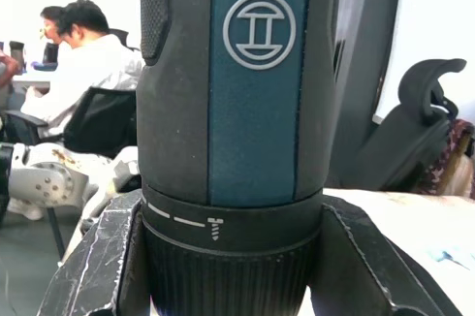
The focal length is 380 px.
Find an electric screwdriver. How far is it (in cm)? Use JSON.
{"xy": [236, 91], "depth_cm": 6.4}
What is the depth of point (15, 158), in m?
0.39
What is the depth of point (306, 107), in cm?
6.7
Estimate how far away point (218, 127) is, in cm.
6.6
